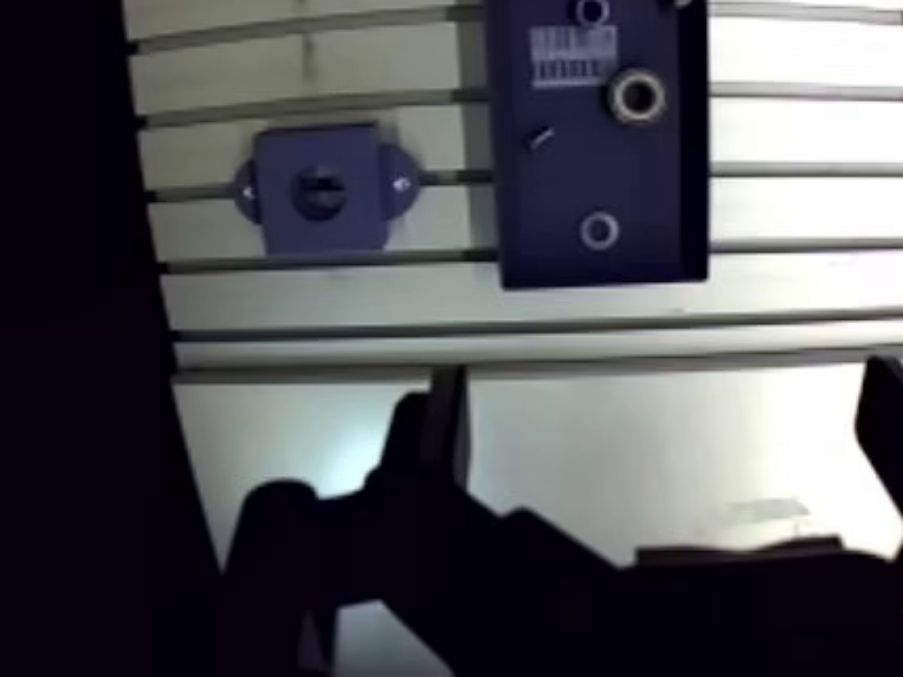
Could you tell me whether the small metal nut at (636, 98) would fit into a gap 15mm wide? no
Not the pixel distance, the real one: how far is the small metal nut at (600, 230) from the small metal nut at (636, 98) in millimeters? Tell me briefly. Close to 84mm.
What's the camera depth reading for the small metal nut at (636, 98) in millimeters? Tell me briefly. Roughly 466mm.
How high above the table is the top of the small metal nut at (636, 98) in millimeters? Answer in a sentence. Its top is 18mm up.
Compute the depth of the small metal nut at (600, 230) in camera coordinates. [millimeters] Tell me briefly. 495mm.
